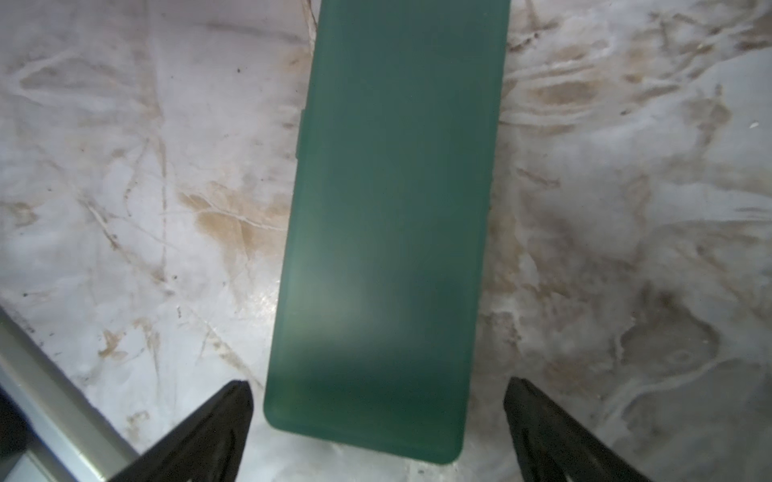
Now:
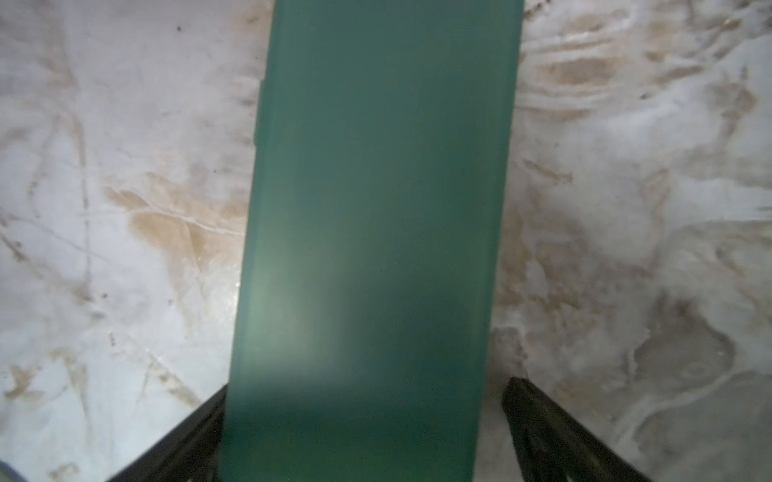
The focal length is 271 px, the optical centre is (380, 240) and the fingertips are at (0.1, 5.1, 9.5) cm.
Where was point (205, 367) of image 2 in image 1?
[249, 337]
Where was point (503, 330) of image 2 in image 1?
[499, 314]
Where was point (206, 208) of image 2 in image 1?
[254, 208]
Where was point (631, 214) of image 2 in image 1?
[614, 214]
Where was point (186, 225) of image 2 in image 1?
[238, 222]
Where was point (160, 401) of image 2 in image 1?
[213, 364]
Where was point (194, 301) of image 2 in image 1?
[243, 283]
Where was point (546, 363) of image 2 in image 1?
[538, 345]
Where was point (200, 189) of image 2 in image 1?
[250, 194]
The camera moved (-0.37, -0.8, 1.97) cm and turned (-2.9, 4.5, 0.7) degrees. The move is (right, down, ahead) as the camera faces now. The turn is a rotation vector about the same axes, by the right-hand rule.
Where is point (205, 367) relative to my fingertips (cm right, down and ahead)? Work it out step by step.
Match in image 1: (249, 337)
Lens distortion: small
With the camera's turn undone = (249, 337) rotated by (2.9, -4.5, -0.7) degrees = (225, 327)
Shift in y = 327 − 367 = -40 px
Pixels from centre = 327 − 240 = 87 px
Depth = (focal length × move down − pixels from centre × move ahead) / shift = (271 × (-0.8) − 87 × 1.97) / (-40) = (-216.8 − 171.39) / (-40) = -388.19 / (-40) = 9.7 cm
Right of the camera ≈ -6.3 cm
Down from the camera ≈ 4.3 cm
Offset = (right, down, depth) − fingertips = (-6.3, 4.3, 9.7) − (0.1, 5.1, 9.5) = (-6.4, -0.8, 0.2) cm
If I closed now, would that point be between the fingertips? no
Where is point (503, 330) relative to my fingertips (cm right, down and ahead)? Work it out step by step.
Match in image 1: (499, 314)
Lens distortion: small
With the camera's turn undone = (499, 314) rotated by (2.9, -4.5, -0.7) degrees = (474, 296)
Shift in y = 296 − 330 = -34 px
Pixels from centre = 296 − 240 = 56 px
Depth = (focal length × move down − pixels from centre × move ahead) / shift = (271 × (-0.8) − 56 × 1.97) / (-34) = (-216.8 − 110.32) / (-34) = -327.12 / (-34) = 9.6 cm
Right of the camera ≈ 4.4 cm
Down from the camera ≈ 3.0 cm
Offset = (right, down, depth) − fingertips = (4.4, 3.0, 9.6) − (0.1, 5.1, 9.5) = (4.3, -2.1, 0.1) cm
If I closed now, would that point be between the fingertips? no
